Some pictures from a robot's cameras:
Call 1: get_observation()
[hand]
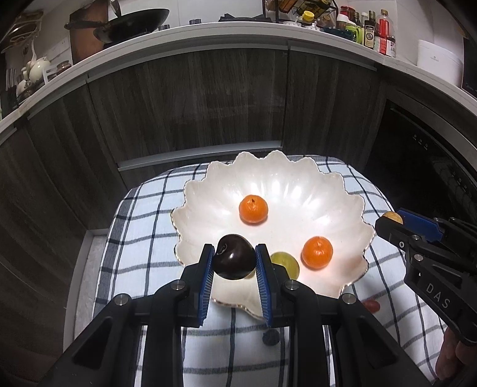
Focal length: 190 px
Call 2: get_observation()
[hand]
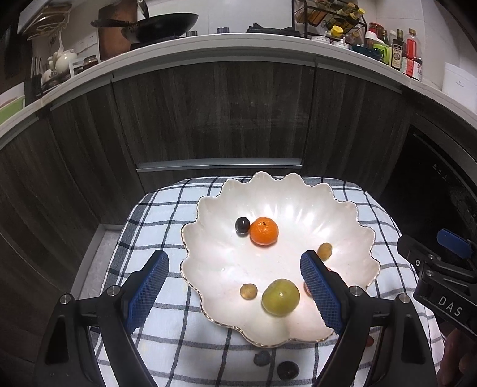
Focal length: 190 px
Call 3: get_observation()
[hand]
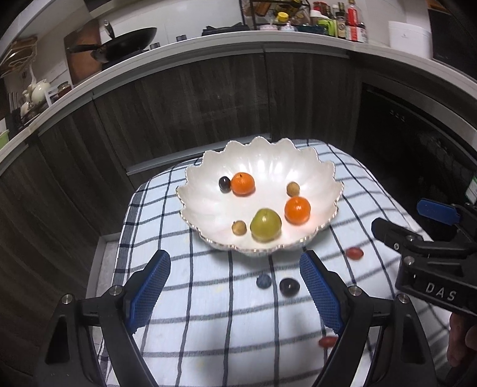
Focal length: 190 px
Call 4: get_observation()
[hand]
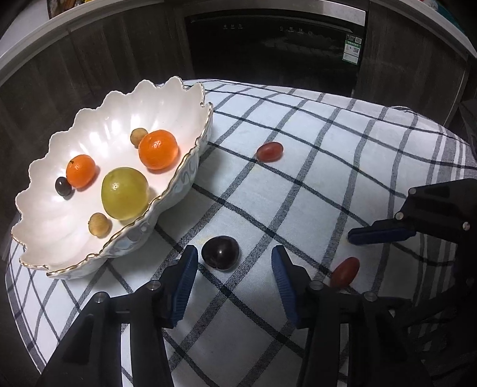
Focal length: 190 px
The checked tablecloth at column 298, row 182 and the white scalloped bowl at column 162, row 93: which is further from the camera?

the white scalloped bowl

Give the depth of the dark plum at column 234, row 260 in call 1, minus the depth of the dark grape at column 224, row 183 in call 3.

-27.1 cm

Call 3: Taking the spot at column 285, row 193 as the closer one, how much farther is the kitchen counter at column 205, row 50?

roughly 8.3 cm

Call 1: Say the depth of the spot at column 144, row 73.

roughly 39.6 cm

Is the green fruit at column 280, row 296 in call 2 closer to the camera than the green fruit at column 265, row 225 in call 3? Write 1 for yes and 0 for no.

1

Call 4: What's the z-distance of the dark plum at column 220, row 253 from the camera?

roughly 12.6 cm

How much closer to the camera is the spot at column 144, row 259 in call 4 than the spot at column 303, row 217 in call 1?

16.8 cm

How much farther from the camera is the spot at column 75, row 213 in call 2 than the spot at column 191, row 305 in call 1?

57.4 cm

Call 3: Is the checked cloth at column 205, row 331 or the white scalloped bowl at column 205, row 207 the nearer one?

the checked cloth

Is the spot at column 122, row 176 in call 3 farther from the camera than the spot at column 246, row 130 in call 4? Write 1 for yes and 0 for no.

1

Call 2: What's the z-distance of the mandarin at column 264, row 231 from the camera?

roughly 28.6 cm

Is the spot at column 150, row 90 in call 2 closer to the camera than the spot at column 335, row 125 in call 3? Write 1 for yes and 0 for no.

1

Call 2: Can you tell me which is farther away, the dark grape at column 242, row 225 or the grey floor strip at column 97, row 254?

the grey floor strip

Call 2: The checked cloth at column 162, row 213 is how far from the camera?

roughly 35.9 cm

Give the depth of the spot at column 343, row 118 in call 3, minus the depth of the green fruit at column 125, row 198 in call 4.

55.2 cm

